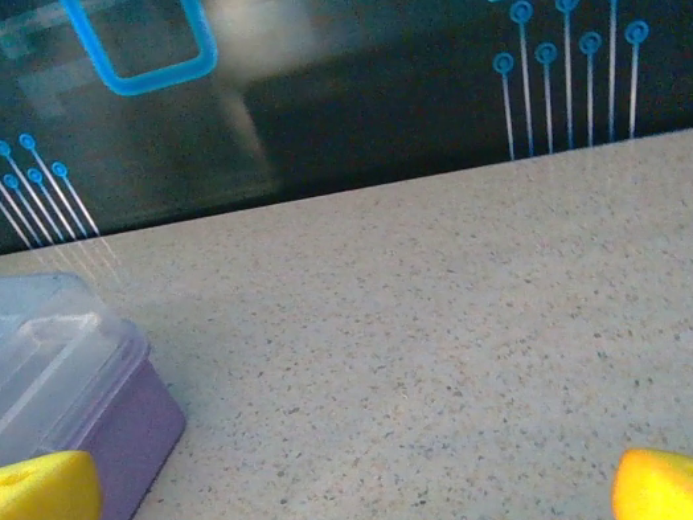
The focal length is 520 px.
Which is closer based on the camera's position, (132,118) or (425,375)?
(425,375)

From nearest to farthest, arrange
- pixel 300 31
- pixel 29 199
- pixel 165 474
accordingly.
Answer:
pixel 165 474 < pixel 300 31 < pixel 29 199

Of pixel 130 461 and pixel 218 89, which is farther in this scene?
pixel 218 89

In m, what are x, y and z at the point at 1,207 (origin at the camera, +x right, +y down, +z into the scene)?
(-0.432, -0.066, 0.647)

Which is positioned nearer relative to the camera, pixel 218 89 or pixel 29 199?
pixel 218 89

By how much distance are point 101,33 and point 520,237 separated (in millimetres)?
439

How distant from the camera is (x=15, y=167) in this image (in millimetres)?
612

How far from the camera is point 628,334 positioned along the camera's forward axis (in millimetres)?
300

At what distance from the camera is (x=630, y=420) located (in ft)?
0.84

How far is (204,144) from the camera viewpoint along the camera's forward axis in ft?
1.85

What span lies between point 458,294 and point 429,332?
0.04 metres

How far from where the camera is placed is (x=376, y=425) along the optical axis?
0.968 feet

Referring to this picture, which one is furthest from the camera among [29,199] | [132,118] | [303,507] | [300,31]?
[29,199]

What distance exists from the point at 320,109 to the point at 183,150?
0.16m

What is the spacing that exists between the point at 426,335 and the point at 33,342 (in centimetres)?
23.1

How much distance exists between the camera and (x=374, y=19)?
0.47 metres

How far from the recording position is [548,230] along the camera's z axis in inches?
15.75

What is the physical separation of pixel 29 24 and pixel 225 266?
0.31m

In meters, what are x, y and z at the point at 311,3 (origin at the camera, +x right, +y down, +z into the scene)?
(-0.031, -0.229, 0.472)

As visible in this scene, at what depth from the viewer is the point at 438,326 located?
34.7cm

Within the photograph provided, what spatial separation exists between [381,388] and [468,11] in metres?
0.34

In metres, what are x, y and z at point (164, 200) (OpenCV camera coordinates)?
(-0.213, -0.069, 0.610)

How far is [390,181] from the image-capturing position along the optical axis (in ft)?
1.84
